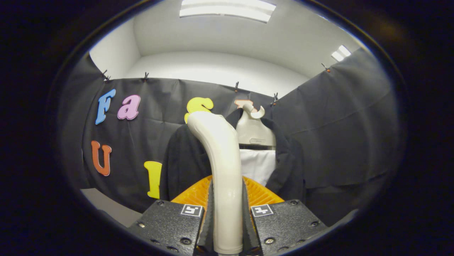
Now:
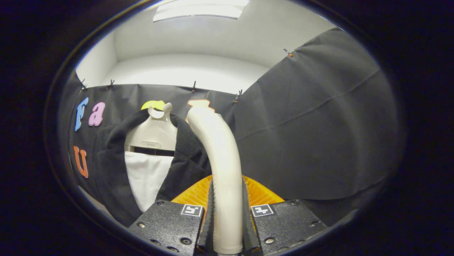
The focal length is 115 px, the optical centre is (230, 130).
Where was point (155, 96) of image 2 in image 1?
[201, 93]
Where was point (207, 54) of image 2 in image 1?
[238, 55]
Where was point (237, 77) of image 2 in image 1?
[271, 80]
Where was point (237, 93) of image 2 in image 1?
[273, 95]
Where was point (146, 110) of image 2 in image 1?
[243, 108]
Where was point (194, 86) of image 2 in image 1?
[237, 86]
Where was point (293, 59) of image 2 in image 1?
[330, 75]
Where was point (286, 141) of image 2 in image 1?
[324, 140]
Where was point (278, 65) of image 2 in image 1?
[316, 77]
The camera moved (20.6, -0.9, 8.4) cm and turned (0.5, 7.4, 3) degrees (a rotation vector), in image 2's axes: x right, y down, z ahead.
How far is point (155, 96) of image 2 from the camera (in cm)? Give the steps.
Same point in image 1: (201, 93)
Lens distortion: too large to triangulate
Estimated depth ~ 65.6 cm
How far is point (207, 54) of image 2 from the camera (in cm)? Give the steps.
Same point in image 1: (238, 55)
Lens distortion: too large to triangulate
Estimated depth ~ 121.0 cm
